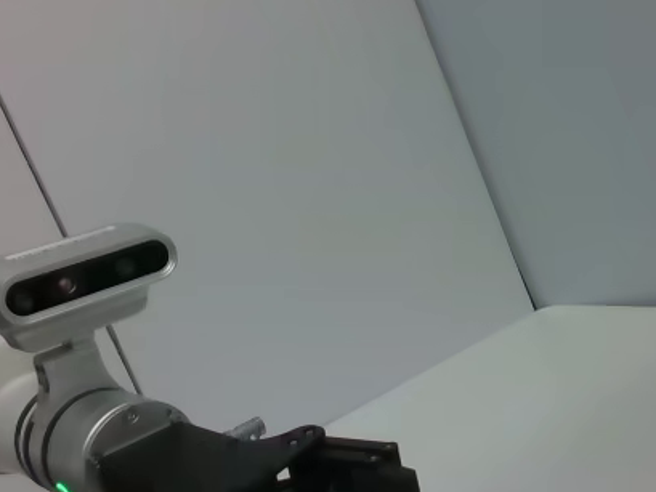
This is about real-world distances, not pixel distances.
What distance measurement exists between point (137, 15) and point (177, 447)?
0.553 m

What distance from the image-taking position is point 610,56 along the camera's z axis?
79.3cm

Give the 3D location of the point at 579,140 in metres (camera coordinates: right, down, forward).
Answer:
(0.228, -0.096, 0.867)

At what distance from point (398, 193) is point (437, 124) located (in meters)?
0.084

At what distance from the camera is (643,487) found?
1.811 feet

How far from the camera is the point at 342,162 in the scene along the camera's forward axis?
956 mm

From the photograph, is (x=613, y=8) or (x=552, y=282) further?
(x=552, y=282)

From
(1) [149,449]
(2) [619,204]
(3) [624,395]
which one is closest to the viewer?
(1) [149,449]

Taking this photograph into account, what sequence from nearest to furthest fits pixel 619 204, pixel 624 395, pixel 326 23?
1. pixel 624 395
2. pixel 619 204
3. pixel 326 23

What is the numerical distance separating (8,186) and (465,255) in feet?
1.452

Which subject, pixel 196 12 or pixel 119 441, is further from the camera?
pixel 196 12

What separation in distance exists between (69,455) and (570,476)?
1.031ft

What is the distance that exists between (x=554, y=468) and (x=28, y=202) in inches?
19.55

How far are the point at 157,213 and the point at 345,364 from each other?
233 mm

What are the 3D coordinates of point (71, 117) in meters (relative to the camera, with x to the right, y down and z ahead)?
(-0.221, -0.111, 0.869)

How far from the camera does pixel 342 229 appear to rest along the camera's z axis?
95.7cm

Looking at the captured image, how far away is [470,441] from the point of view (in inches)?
29.10

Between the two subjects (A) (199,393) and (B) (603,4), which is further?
(A) (199,393)

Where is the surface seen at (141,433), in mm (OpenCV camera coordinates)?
(-82, 84, 443)

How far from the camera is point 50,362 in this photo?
0.477 metres

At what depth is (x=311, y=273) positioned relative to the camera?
37.21 inches

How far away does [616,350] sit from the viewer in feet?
2.624

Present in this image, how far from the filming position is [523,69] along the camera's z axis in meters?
0.890
